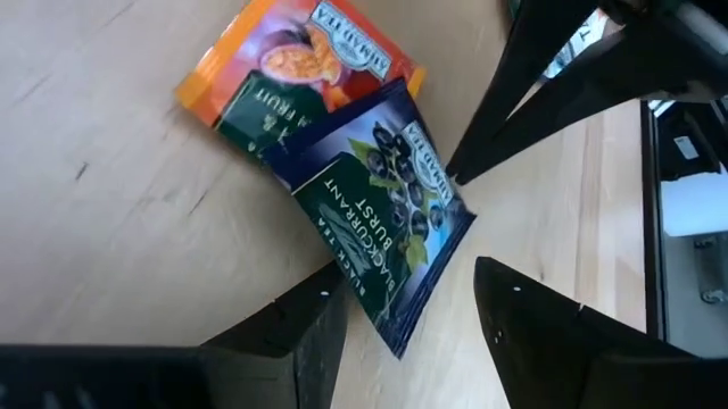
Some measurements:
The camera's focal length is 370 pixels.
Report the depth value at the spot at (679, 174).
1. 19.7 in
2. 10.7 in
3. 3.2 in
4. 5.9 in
1
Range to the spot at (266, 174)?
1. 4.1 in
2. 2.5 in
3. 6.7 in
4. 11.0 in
1
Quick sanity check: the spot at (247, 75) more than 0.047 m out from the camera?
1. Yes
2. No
1
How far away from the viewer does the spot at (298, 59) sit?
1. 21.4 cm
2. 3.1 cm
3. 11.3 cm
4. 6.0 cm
3
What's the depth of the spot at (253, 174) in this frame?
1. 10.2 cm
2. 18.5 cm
1
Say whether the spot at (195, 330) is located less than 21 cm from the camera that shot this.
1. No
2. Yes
2
